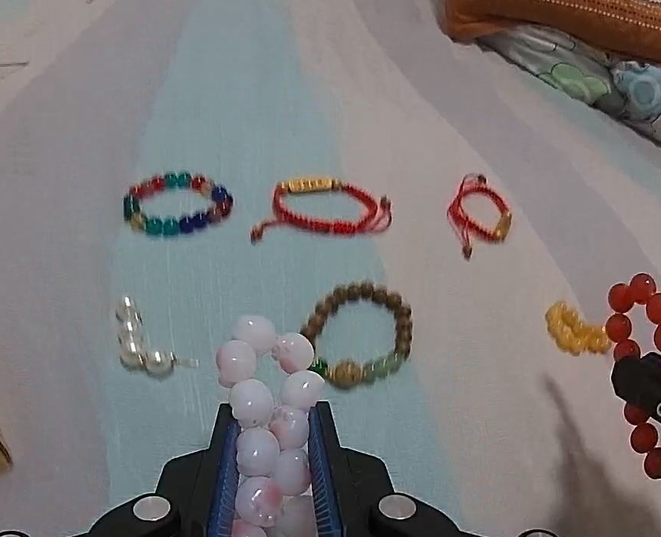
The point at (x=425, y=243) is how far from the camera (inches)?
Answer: That's 11.8 in.
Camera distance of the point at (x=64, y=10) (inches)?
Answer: 23.8 in from the camera.
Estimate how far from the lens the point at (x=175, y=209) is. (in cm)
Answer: The depth is 27.1 cm.
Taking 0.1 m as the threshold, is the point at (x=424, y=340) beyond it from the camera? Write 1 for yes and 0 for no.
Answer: 1
